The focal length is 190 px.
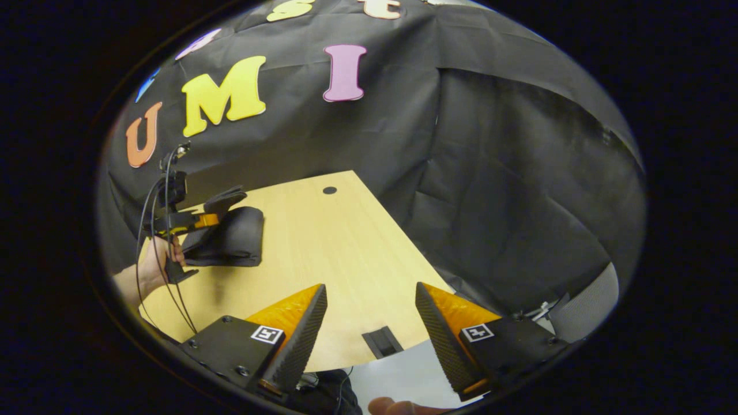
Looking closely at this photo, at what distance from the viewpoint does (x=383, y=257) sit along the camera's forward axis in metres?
0.44

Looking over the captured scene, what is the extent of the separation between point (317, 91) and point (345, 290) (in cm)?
76.2

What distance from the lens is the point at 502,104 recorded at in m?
0.50

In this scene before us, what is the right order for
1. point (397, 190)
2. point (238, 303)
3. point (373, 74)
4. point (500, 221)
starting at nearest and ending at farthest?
point (238, 303) < point (373, 74) < point (500, 221) < point (397, 190)

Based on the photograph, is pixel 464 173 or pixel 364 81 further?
pixel 464 173

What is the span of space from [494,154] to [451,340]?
2.859 feet

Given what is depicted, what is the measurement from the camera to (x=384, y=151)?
843mm

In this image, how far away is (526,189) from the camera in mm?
584

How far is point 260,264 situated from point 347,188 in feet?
1.49

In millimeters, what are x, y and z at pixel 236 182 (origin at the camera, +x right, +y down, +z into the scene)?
(-560, -140, 618)

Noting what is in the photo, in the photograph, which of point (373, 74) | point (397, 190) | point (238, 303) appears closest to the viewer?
point (238, 303)

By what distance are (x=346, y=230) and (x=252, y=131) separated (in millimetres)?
561

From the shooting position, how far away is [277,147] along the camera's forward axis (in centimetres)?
62.5

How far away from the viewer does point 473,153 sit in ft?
2.45

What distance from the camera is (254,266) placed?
0.40 meters

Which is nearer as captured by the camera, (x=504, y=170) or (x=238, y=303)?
(x=238, y=303)

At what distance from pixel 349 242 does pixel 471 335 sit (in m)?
0.44

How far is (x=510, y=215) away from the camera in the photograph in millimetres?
695

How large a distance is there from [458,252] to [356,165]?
0.84m

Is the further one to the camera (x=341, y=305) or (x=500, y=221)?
(x=500, y=221)

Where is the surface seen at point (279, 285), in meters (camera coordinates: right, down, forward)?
(-0.209, 0.193, 0.360)

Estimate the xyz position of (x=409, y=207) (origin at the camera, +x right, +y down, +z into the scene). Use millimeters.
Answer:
(246, -29, 1127)

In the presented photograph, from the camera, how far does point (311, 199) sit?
650 millimetres
